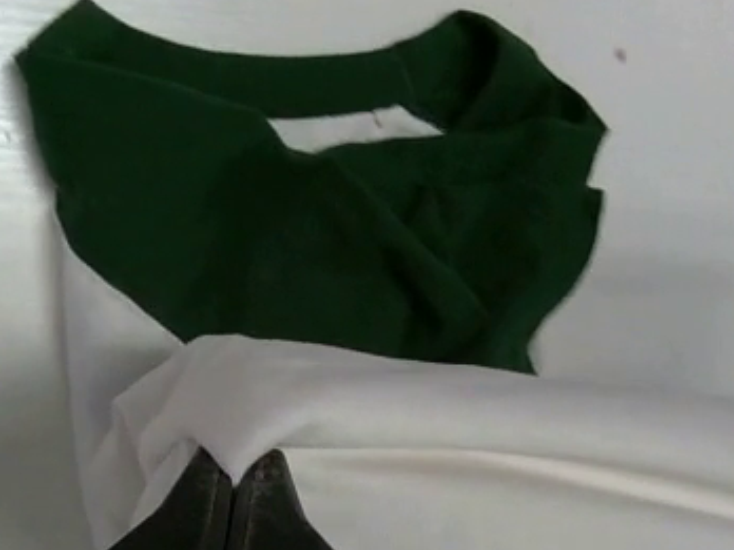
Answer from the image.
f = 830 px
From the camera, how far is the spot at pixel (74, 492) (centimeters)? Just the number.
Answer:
28.9
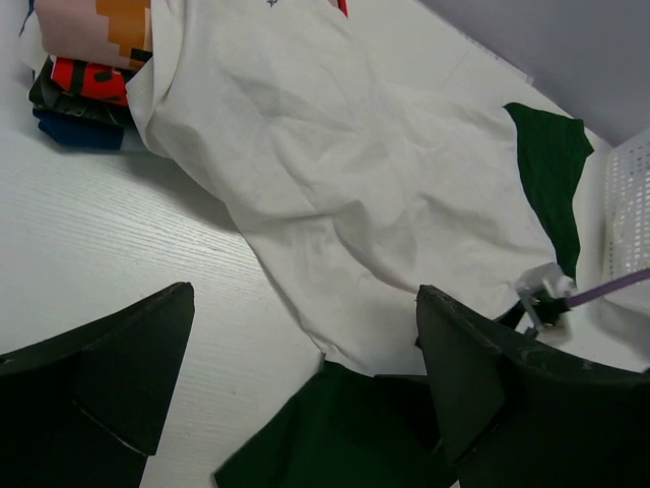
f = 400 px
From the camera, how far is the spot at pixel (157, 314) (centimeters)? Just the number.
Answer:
11.8
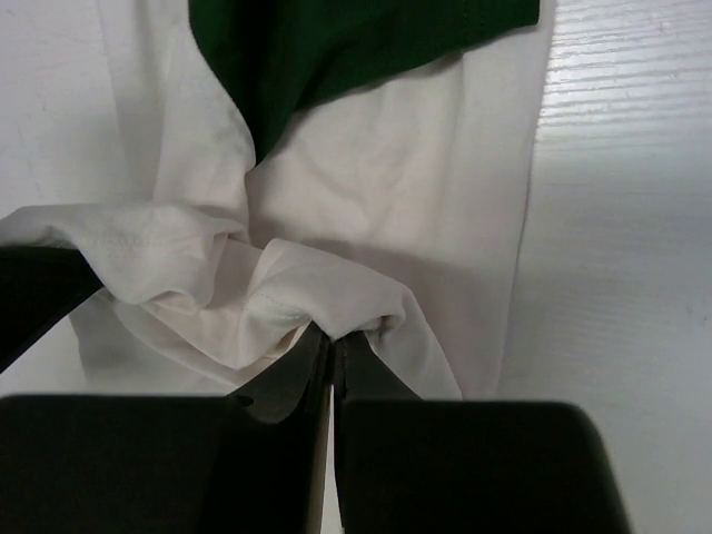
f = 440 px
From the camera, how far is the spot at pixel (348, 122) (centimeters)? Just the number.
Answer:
20.8
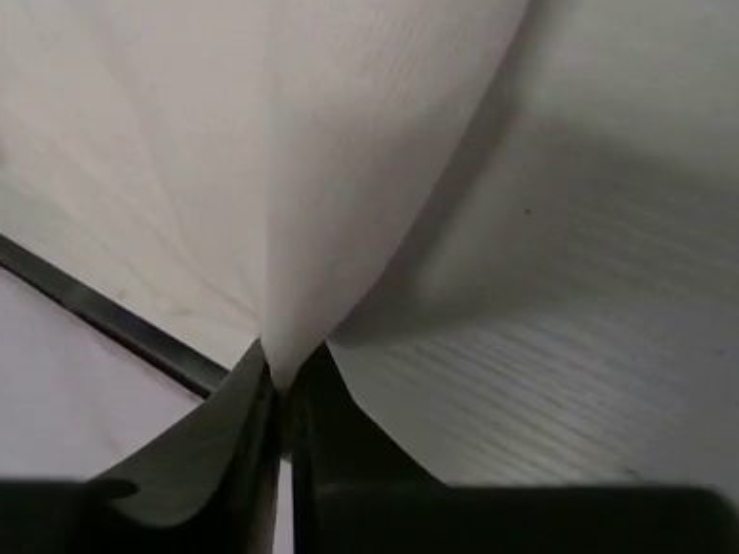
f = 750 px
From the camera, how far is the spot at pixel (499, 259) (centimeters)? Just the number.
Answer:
10.7
